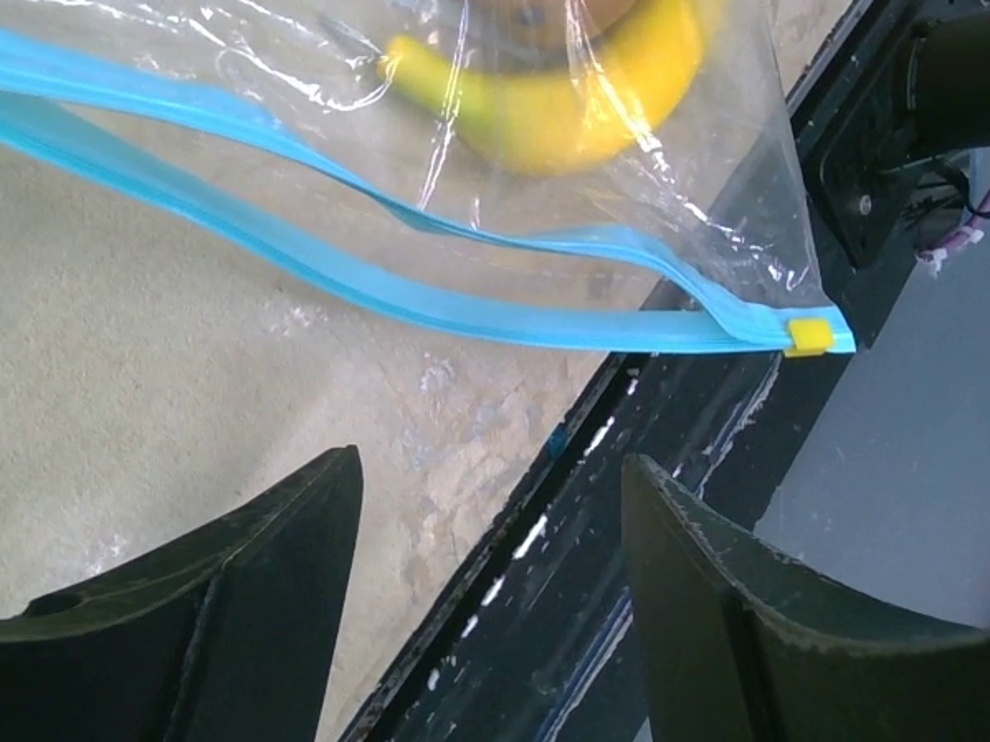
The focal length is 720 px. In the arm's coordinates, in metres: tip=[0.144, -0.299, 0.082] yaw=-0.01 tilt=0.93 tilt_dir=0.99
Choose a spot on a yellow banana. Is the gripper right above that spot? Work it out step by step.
Yellow banana: pixel (547, 121)
Spot straight below the gripper: (345, 409)
Gap right in the picture ≈ 0.065 m
Gap up in the picture ≈ 0.089 m
Picture right, in the arm's axes = (cos(yaw), sin(yaw)) = (cos(-0.01), sin(-0.01)) = (1.000, -0.010)
Picture up, in the arm's axes = (-sin(yaw), cos(yaw)) = (0.010, 1.000)
Move = gap right × picture right + gap up × picture up = 0.065 × (1.000, -0.010) + 0.089 × (0.010, 1.000) = (0.066, 0.088) m
New position = tip + move = (0.144, -0.299) + (0.066, 0.088) = (0.210, -0.211) m
Length of the move = √(0.066² + 0.088²) = 0.110 m
Lined up (within 0.02 m)? 0.110 ≥ 0.02, so no
